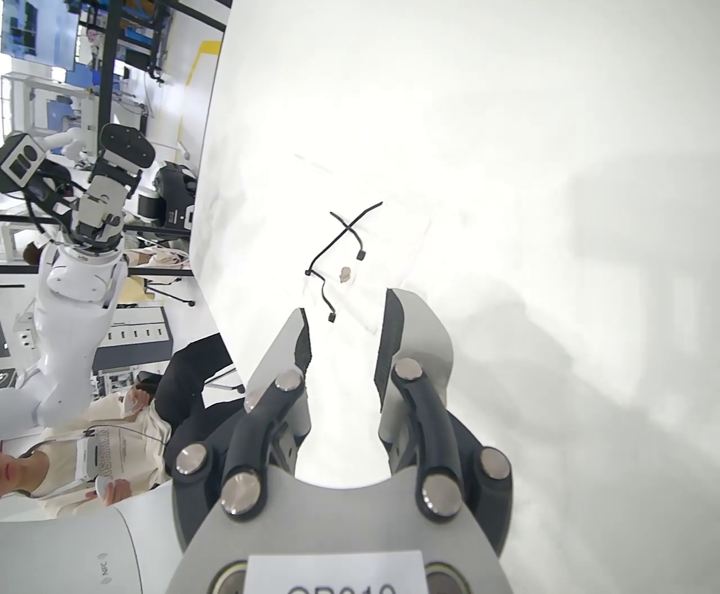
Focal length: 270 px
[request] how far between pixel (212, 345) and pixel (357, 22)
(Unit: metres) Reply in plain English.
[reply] Pixel (212, 345) and pixel (357, 22) are 1.053 metres apart.
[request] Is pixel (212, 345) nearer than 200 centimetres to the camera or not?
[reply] yes
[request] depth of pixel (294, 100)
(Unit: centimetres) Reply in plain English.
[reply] The distance from the camera to pixel (294, 100) is 24.3 centimetres.
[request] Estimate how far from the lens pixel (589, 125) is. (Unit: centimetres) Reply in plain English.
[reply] Pixel (589, 125) appears at a camera distance of 10.0 centimetres.
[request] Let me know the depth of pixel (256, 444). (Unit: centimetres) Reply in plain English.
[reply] Along the camera's viewing axis, pixel (256, 444) is 6.5 centimetres out.
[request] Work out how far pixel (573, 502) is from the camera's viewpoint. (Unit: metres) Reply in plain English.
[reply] The estimated depth of pixel (573, 502) from the camera is 0.114 metres.
